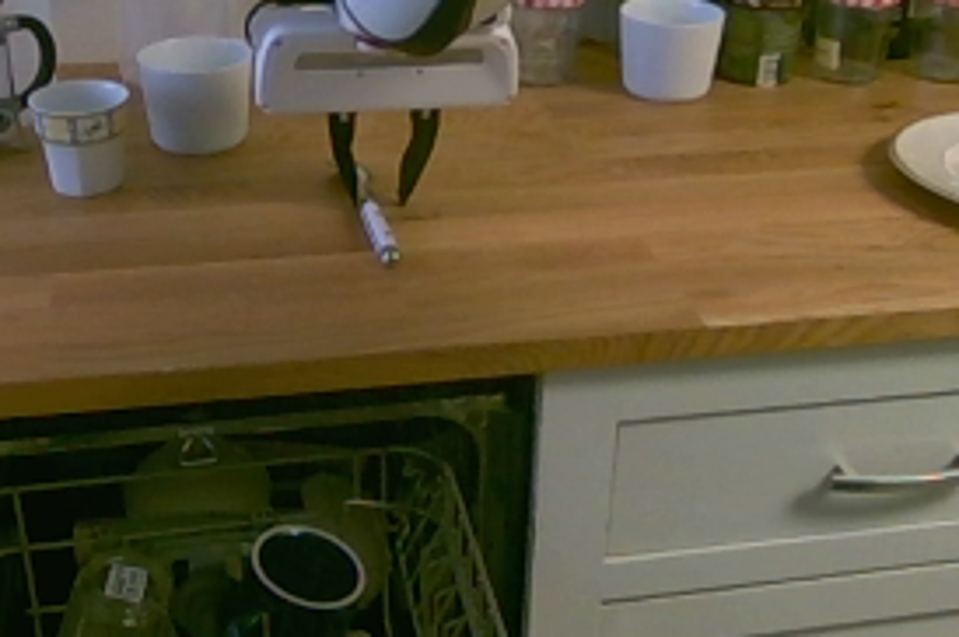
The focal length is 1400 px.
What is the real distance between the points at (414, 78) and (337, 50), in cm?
6.3
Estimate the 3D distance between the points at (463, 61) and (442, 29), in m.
0.203
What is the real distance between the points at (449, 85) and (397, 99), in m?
0.041
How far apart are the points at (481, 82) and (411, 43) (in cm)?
20.7
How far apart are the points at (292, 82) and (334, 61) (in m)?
0.035
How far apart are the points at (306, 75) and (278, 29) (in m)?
0.043
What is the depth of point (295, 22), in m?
1.020
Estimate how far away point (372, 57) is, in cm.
104.0
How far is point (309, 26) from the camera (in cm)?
101.8
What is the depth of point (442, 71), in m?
1.051
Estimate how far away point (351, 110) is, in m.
1.072
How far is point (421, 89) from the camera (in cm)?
105.8
